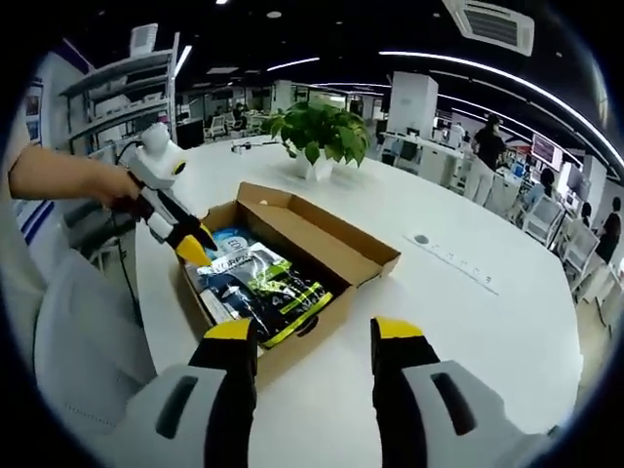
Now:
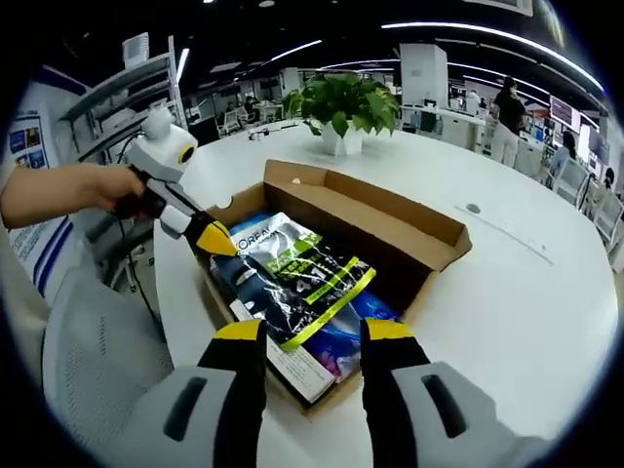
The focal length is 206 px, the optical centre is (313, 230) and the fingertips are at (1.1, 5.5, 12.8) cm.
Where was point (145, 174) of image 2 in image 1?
[142, 183]
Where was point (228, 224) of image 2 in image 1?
[203, 233]
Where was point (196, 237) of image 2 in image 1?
[176, 244]
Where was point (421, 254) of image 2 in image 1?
[346, 273]
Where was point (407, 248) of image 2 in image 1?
[336, 267]
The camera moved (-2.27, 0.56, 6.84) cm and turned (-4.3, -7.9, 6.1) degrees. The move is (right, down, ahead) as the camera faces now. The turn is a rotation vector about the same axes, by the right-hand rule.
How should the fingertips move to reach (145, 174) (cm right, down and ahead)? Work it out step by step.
In image 1: (142, 183)
Lens distortion: too large to triangulate
Depth ≈ 16.6 cm
Right of the camera ≈ -18.7 cm
Down from the camera ≈ -6.3 cm
Offset = (right, down, depth) - fingertips = (-18.7, -6.3, 16.6) - (1.1, 5.5, 12.8) = (-19.8, -11.8, 3.8) cm
Between the fingers? no
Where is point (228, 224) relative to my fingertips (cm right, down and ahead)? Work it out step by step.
In image 1: (203, 233)
Lens distortion: small
Without the rotation = (203, 233) rotated by (4.3, 7.9, -6.1) degrees = (237, 227)
Shift in x = 237 - 228 = 9 px, too small to triangulate
Depth ≈ 31.3 cm
Right of the camera ≈ -13.7 cm
Down from the camera ≈ -0.9 cm
Offset = (right, down, depth) - fingertips = (-13.7, -0.9, 31.3) - (1.1, 5.5, 12.8) = (-14.8, -6.4, 18.5) cm
Between the fingers? no
